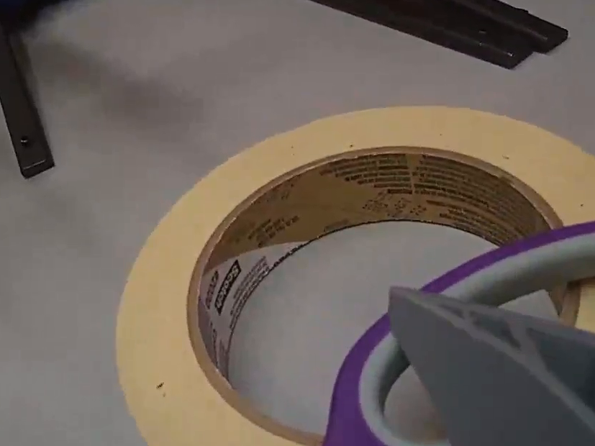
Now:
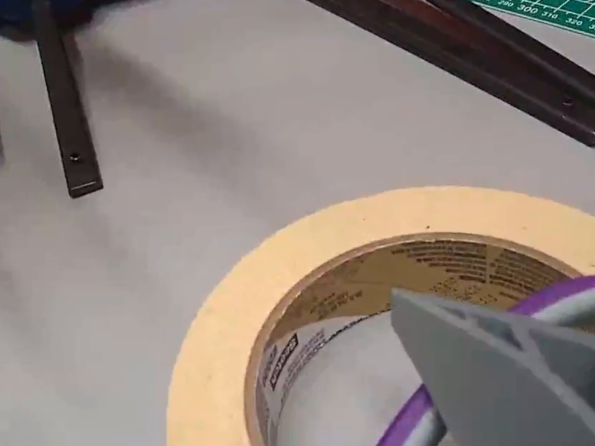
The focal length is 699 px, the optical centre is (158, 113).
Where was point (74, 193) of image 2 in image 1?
[26, 173]
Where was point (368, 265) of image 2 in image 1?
[298, 189]
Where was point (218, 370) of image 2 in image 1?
[163, 295]
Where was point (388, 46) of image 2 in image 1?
[317, 6]
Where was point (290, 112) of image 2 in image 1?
[227, 75]
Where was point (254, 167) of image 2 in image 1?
[196, 128]
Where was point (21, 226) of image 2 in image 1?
out of view
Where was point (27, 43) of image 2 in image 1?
out of view
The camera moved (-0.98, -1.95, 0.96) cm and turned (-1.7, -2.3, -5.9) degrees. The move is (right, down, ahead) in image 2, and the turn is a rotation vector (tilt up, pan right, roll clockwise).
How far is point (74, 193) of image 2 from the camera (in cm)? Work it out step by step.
In image 1: (26, 173)
Lens distortion: small
Without the rotation = (26, 173) rotated by (1.7, 2.3, 5.9) degrees = (51, 140)
Parallax in y = 140 - 193 = -53 px
Pixels from centre = 140 - 113 = 27 px
Depth = (focal length × move down - pixels from centre × move ahead) / parallax = (699 × (-1.95) - 27 × 0.96) / (-53) = (-1363.05 - 25.92) / (-53) = -1388.97 / (-53) = 26.2 cm
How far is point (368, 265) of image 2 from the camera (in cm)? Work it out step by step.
In image 1: (298, 189)
Lens distortion: small
Without the rotation = (298, 189) rotated by (1.7, 2.3, 5.9) degrees = (319, 184)
Parallax in y = 184 - 265 = -81 px
Pixels from centre = 184 - 113 = 71 px
Depth = (focal length × move down - pixels from centre × move ahead) / parallax = (699 × (-1.95) - 71 × 0.96) / (-81) = (-1363.05 - 68.16) / (-81) = -1431.21 / (-81) = 17.7 cm
